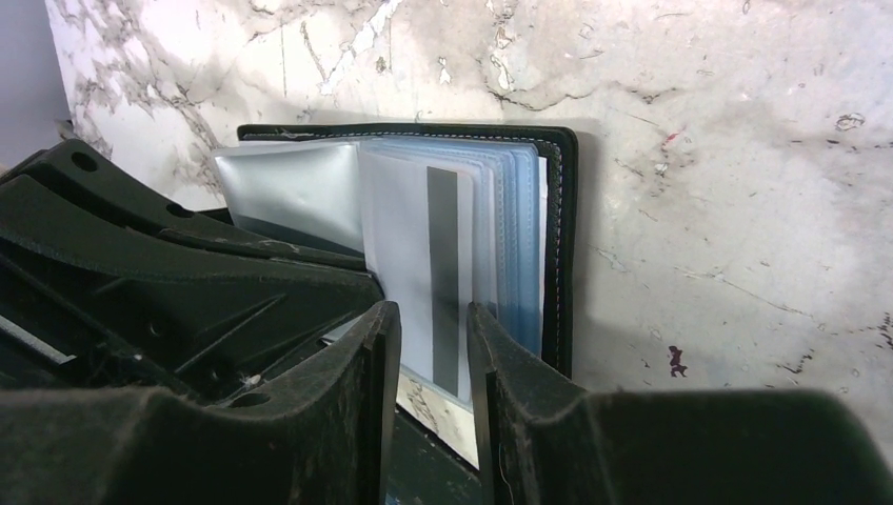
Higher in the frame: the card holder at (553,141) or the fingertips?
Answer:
In the frame, the card holder at (553,141) appears higher than the fingertips.
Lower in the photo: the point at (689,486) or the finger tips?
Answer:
In the photo, the point at (689,486) appears lower than the finger tips.
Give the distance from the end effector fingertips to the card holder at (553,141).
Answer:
The card holder at (553,141) is 0.065 m away.
